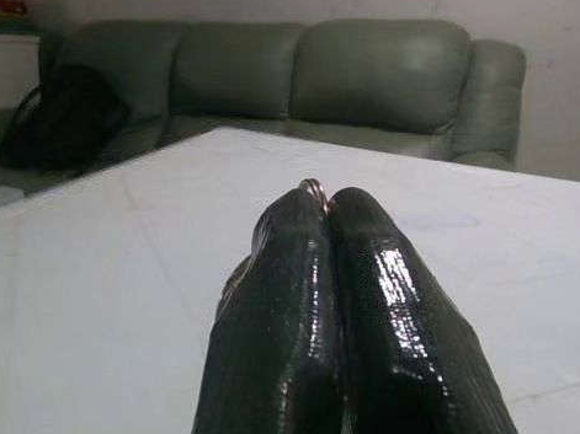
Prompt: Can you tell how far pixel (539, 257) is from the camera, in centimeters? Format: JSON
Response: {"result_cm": 44.9}

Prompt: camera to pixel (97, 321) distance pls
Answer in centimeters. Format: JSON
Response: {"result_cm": 32.8}

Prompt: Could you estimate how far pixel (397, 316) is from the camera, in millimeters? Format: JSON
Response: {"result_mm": 64}

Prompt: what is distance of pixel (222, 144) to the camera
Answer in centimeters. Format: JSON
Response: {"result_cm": 83.3}

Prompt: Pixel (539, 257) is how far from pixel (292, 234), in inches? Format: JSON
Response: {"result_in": 17.2}

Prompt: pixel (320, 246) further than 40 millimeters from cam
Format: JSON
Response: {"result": true}

